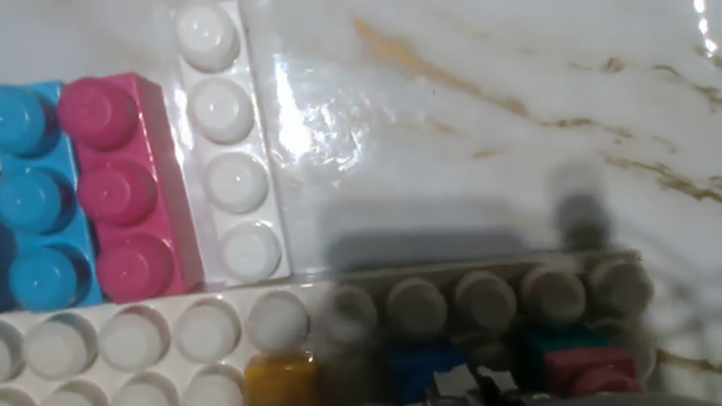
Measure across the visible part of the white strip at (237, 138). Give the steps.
Actual size ≈ 3.2 cm
Opposite edges: (194, 147), (262, 134)
Size in pixels = √((262 - 194)² + (147 - 134)²) = 69 px
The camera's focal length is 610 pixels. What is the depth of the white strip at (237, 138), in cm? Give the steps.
Distance from the camera = focal length × actual size / size in pixels = 610 × 3.2 / 69 = 28.3 cm
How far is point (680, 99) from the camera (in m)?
0.312
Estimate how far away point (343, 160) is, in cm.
30.4
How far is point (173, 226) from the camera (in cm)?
26.8
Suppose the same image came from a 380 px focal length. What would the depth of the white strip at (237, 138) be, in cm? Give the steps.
Distance from the camera = focal length × actual size / size in pixels = 380 × 3.2 / 69 = 17.6 cm
